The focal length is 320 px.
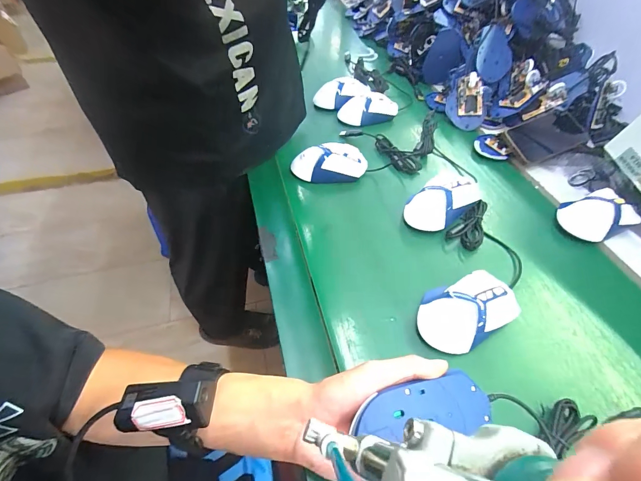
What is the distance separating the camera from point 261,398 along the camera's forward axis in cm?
27.3

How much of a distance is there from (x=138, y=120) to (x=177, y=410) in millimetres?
423

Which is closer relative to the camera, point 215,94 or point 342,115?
point 215,94

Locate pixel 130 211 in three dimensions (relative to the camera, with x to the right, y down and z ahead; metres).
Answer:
(-0.967, -0.148, 1.635)

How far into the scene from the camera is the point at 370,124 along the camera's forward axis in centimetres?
67.5

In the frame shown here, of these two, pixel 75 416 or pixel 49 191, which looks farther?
pixel 49 191

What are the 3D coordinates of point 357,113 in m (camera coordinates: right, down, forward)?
(0.076, -0.258, 0.655)

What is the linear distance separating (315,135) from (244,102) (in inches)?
7.88

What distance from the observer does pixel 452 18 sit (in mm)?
804

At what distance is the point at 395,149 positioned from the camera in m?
0.590

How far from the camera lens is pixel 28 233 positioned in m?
1.742

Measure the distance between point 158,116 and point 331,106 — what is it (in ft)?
1.219

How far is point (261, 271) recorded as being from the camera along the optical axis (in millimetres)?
1214

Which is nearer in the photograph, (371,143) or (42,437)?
(42,437)

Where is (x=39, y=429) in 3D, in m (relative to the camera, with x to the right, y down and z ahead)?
(-0.209, 0.140, 0.239)

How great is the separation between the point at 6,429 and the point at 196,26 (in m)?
0.431

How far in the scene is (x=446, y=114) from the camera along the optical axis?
2.282ft

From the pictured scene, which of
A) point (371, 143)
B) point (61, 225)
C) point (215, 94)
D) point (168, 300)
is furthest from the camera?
point (61, 225)

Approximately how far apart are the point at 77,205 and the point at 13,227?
0.364m

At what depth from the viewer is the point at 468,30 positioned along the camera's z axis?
2.549 ft

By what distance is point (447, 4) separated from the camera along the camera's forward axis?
32.92 inches

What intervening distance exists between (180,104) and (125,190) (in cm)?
149.7

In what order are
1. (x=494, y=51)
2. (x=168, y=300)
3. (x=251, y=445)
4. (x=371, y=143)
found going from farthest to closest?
(x=168, y=300) → (x=494, y=51) → (x=371, y=143) → (x=251, y=445)
